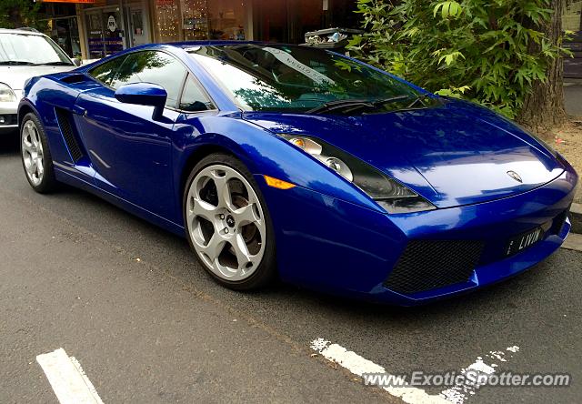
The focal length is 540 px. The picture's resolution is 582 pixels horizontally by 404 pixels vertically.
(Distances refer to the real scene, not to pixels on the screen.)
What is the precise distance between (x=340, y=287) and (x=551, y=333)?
0.97 m

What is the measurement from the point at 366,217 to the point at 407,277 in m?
0.31

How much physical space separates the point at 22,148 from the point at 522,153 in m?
4.20

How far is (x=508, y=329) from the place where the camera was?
243 cm

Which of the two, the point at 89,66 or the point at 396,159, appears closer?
the point at 396,159

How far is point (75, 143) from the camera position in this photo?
4.13 metres

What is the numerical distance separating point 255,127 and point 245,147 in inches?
4.6

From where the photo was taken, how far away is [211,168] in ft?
9.13

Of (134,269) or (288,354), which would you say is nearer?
(288,354)

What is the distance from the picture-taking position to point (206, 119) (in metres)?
2.83

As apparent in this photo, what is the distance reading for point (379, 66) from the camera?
587 cm

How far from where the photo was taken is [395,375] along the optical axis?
212 centimetres

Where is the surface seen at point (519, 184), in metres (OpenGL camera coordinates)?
(1.05, 0.08, -2.46)

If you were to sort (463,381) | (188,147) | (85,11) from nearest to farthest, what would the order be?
(463,381) < (188,147) < (85,11)

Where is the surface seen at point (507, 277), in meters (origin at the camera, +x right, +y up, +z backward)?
(0.98, -0.34, -2.43)

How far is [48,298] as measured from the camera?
112 inches

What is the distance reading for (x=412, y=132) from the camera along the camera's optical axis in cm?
268

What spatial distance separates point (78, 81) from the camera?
4.25 metres

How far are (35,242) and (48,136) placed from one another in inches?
43.9

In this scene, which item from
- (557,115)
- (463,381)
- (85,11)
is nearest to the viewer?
(463,381)

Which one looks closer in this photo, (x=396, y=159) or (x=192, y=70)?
(x=396, y=159)

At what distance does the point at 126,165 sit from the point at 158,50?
804mm

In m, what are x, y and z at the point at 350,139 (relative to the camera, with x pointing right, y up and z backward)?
(0.28, 0.29, -2.52)
